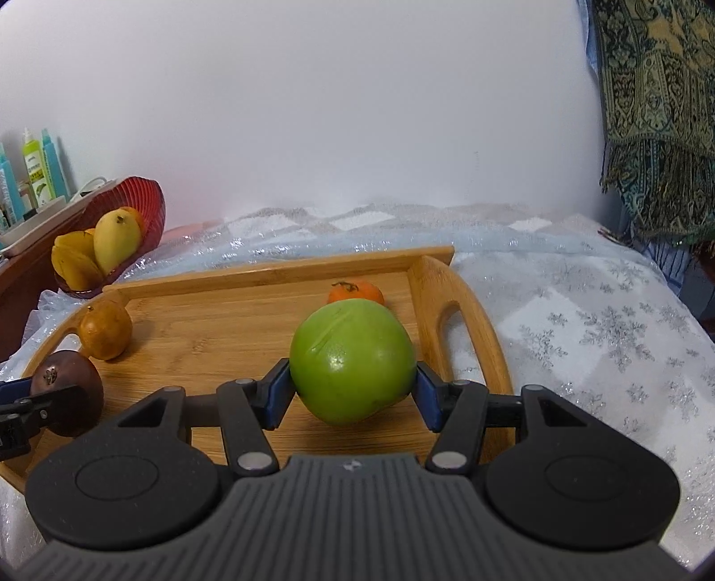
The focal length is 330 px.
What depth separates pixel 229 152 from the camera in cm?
52.2

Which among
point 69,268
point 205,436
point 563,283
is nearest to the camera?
point 205,436

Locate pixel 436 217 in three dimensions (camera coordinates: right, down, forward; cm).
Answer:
(11.0, -9.1, 43.3)

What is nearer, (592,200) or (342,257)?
(342,257)

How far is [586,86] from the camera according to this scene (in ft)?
1.198

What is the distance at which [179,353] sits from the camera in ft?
0.752

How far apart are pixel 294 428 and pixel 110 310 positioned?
0.609 ft

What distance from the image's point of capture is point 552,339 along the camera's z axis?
207mm

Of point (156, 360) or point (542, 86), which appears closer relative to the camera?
point (156, 360)

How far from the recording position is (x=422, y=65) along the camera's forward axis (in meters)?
0.407

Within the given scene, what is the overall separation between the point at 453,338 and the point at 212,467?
0.178 m

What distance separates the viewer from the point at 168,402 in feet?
0.242

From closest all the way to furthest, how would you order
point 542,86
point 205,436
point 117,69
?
1. point 205,436
2. point 542,86
3. point 117,69

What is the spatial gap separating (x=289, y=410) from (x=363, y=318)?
89 mm

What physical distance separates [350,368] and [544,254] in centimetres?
28.6

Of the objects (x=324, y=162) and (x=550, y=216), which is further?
(x=324, y=162)

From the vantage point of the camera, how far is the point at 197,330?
0.820 ft

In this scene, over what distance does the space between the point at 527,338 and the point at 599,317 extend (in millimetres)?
80

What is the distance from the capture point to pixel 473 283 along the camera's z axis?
0.275m

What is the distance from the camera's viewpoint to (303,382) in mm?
120

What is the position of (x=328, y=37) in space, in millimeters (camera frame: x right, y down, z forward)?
(-39, -373, 398)

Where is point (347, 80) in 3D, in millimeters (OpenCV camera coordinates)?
(-10, -311, 436)

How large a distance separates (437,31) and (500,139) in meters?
0.196
